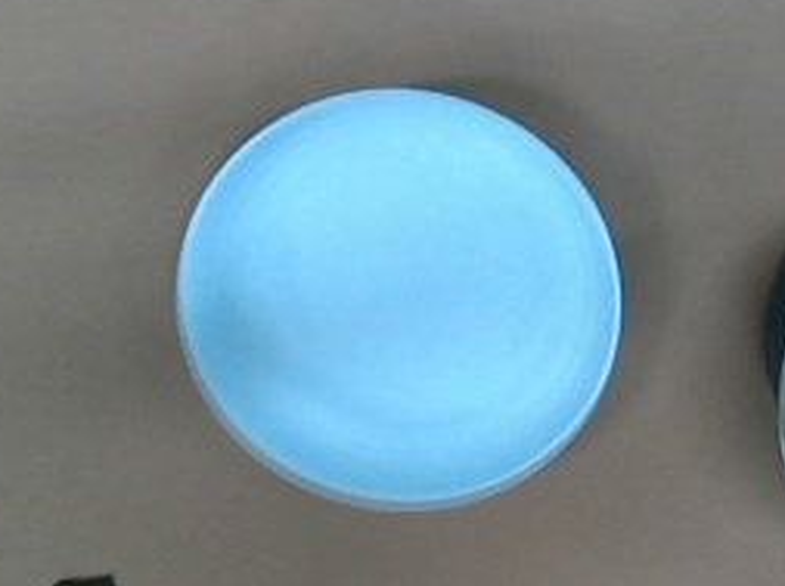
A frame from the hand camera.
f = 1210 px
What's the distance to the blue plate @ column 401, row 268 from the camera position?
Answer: About 55.9 centimetres.
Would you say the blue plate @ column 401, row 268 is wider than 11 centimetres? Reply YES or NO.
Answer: YES.
